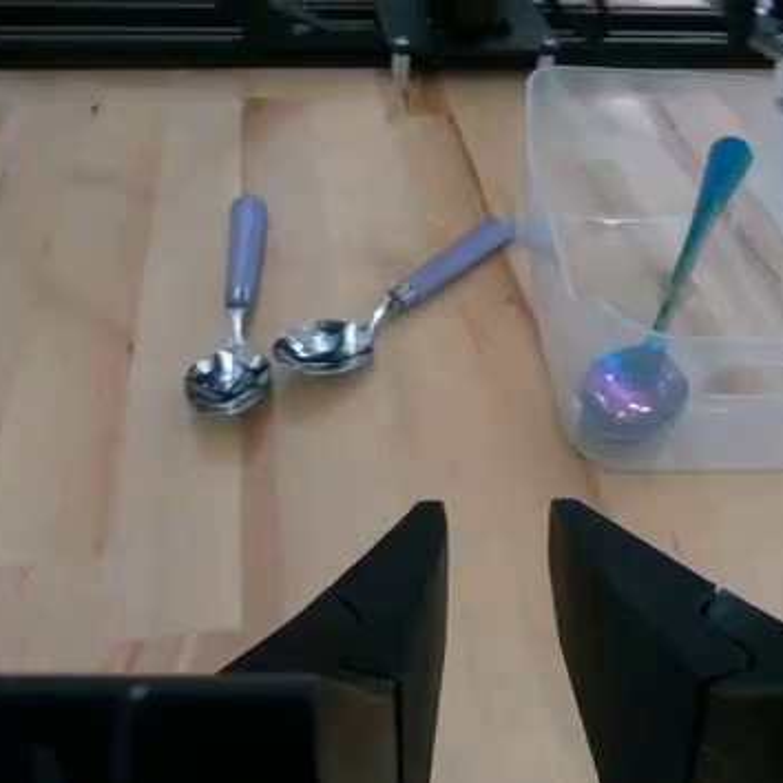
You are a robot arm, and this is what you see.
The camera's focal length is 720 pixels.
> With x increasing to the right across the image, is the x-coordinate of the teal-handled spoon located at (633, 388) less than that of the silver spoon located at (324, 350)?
no
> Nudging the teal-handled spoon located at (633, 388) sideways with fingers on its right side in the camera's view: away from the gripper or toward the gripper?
toward the gripper
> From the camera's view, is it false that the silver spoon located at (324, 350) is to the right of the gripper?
yes
